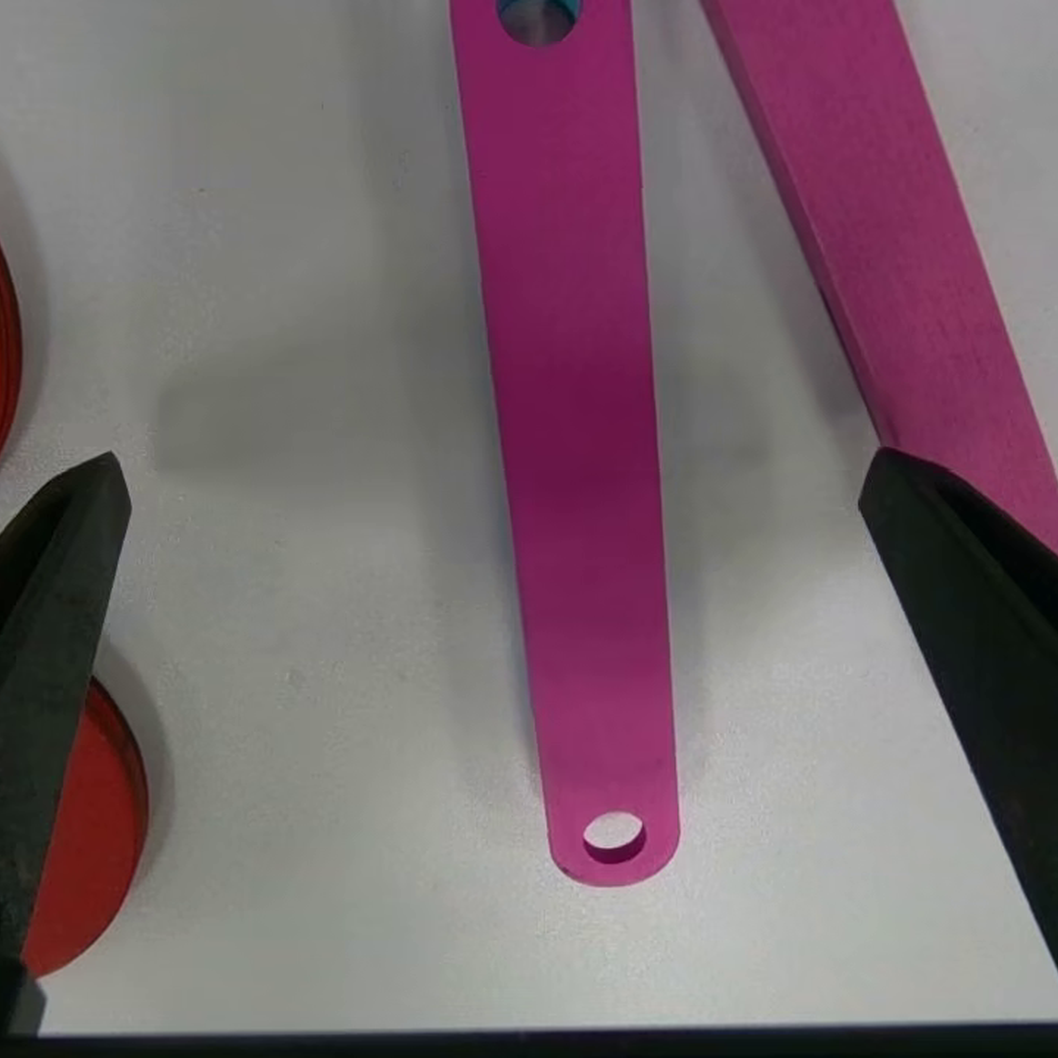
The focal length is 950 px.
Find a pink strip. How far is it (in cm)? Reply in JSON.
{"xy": [547, 97], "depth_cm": 10.8}
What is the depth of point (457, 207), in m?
0.123
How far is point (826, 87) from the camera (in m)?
0.112
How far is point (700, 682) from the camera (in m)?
0.148
